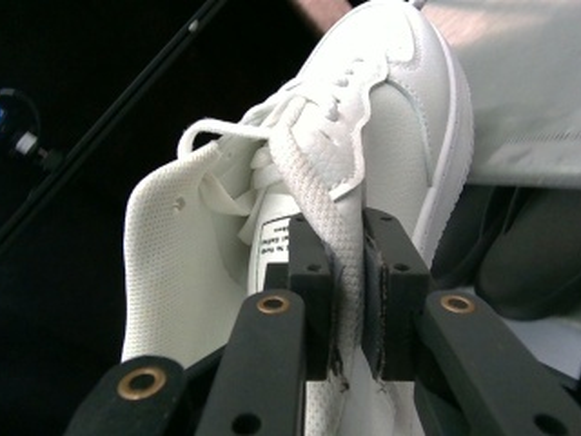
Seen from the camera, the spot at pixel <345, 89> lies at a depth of 5.1 inches.
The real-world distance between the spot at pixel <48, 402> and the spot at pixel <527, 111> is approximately 51.8 inches.
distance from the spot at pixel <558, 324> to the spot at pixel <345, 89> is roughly 11.4 inches
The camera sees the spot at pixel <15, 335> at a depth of 41.3 inches.
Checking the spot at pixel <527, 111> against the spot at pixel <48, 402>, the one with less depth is the spot at pixel <527, 111>.
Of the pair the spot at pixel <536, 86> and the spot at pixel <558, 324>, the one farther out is the spot at pixel <558, 324>.
